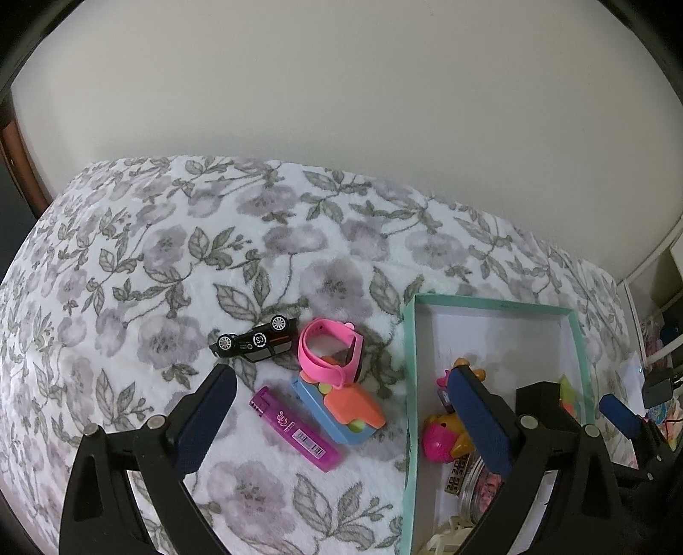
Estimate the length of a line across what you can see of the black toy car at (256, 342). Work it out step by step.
Actual size ≈ 2.6 cm
Opposite edges: (251, 328), (263, 360)
Apparent size = √((263 - 251)² + (360 - 328)²) = 34 px
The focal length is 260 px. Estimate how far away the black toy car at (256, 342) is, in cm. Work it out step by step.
Depth = focal length · actual size / apparent size = 260 · 2.6 / 34 = 19.9 cm
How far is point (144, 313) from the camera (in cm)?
21.1
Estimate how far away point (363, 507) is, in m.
0.150
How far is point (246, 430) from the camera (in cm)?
17.4
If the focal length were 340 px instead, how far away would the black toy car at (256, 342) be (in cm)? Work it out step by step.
Depth = focal length · actual size / apparent size = 340 · 2.6 / 34 = 26.0 cm
